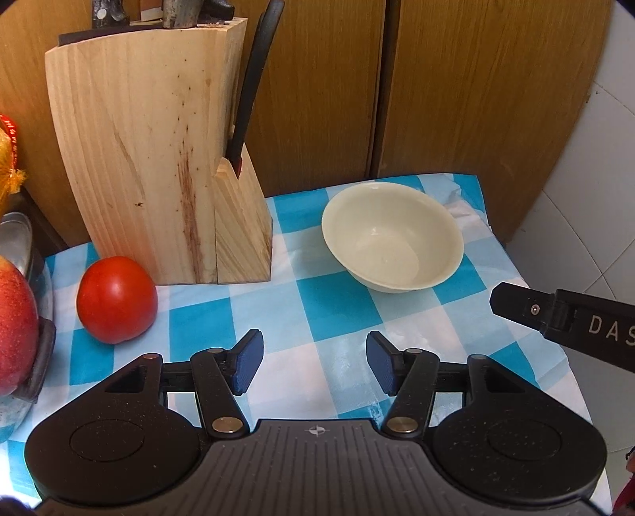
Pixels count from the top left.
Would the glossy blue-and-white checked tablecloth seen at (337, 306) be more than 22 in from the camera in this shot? no
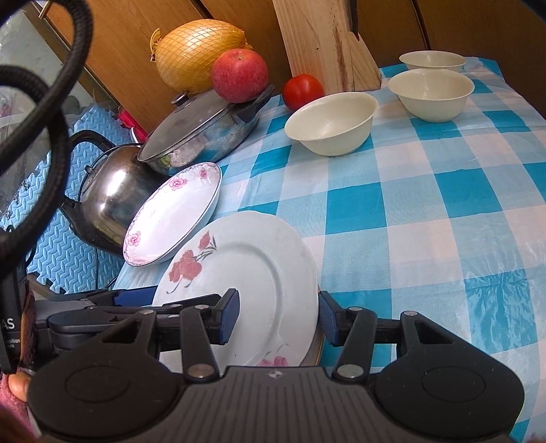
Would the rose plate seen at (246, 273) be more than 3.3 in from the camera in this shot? yes
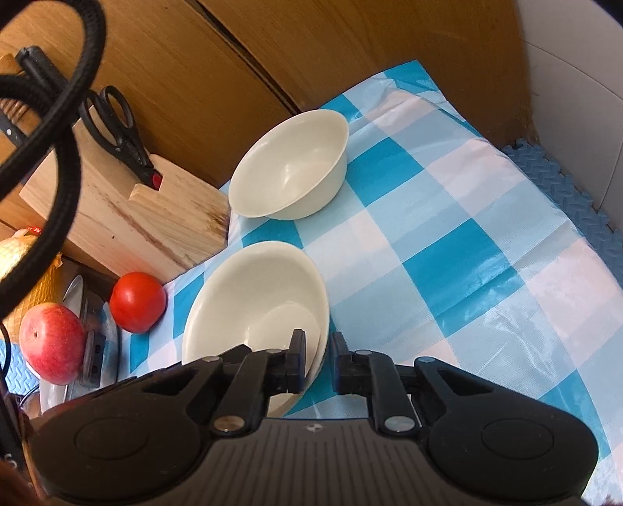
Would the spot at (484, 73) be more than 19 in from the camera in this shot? no
